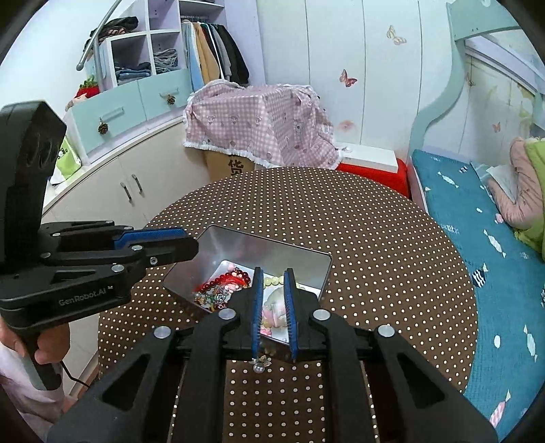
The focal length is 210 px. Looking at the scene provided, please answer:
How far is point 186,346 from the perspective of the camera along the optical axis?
0.064m

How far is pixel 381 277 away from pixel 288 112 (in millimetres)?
1044

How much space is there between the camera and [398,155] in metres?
1.319

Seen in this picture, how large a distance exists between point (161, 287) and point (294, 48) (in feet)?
5.285

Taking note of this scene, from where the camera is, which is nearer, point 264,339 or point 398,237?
point 264,339

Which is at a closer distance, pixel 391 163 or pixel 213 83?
pixel 213 83

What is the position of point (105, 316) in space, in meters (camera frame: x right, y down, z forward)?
(-0.243, 0.137, 0.211)

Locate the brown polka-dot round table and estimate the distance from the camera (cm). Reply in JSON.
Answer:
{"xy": [375, 239], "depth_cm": 28.9}

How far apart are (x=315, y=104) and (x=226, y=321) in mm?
1329

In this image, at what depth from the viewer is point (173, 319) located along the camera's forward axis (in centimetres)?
21.7

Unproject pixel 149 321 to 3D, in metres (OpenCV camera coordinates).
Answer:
(-0.156, 0.127, 0.213)

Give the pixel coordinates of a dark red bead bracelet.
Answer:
[221, 280]

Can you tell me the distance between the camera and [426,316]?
18.1 cm

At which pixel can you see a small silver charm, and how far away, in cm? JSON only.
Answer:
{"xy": [260, 364], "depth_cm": 17.1}

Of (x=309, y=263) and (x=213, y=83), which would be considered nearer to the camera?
(x=309, y=263)

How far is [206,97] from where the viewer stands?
1.039 meters

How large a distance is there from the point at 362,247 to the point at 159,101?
1.171 metres

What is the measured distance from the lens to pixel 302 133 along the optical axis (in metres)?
1.201

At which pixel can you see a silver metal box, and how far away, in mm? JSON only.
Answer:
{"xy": [317, 269], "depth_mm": 210}

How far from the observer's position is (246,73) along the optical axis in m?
1.229

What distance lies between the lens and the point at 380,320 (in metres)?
0.194
